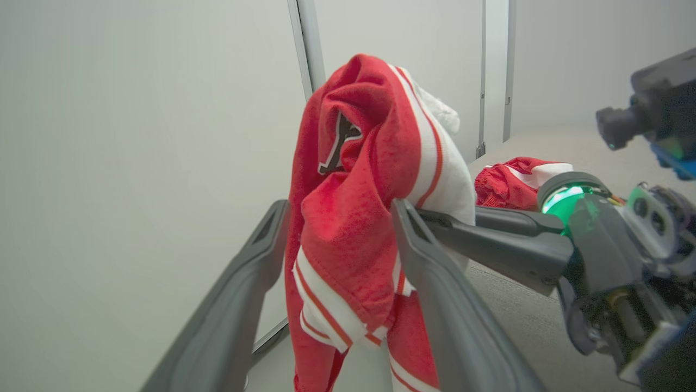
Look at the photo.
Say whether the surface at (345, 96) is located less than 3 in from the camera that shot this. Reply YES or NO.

NO

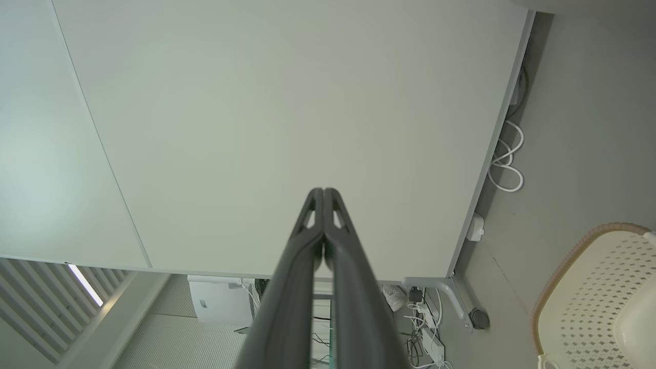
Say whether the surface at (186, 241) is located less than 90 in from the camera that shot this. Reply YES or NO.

YES

